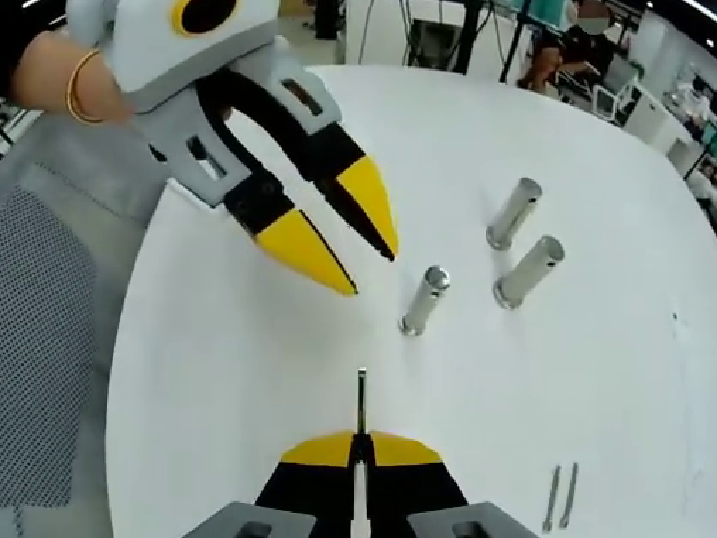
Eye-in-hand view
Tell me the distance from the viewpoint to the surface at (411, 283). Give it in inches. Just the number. 8.3
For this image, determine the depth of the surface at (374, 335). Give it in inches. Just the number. 7.4
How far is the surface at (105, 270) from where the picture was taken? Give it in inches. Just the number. 8.5
